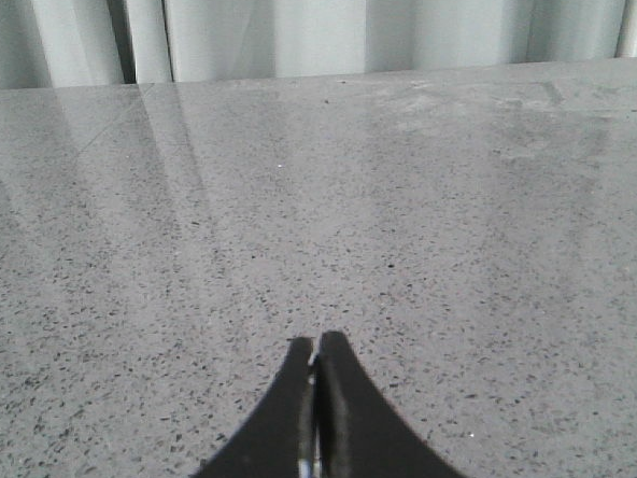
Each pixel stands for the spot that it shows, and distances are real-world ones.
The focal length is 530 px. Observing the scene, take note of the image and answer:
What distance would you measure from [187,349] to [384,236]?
0.419 ft

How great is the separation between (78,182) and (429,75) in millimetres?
395

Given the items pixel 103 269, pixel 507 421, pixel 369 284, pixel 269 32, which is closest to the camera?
pixel 507 421

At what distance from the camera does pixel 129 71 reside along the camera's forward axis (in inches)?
25.40

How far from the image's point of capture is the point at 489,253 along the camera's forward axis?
279mm

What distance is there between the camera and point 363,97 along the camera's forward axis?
21.33 inches

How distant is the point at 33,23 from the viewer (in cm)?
61.0

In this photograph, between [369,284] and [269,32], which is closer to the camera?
[369,284]

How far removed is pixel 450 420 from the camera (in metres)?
0.189

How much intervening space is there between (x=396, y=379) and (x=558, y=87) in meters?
0.437

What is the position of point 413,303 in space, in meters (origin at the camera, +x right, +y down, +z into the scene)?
(0.044, 0.030, 0.247)

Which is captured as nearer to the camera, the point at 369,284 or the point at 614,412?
the point at 614,412

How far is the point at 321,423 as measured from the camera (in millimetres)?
94

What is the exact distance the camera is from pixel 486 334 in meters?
0.226

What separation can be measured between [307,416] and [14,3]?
2.378ft

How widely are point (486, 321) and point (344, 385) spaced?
16.0 cm

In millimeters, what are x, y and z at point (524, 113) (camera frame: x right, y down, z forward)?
(182, -111, 469)

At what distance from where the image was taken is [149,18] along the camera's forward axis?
23.52 inches

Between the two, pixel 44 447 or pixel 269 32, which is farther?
pixel 269 32

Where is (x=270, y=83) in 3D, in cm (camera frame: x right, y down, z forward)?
(-5.5, -17.8, 60.6)

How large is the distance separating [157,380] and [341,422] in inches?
6.02

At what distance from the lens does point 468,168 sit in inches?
14.76

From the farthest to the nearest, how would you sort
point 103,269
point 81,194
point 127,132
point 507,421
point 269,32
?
point 269,32 > point 127,132 > point 81,194 > point 103,269 > point 507,421
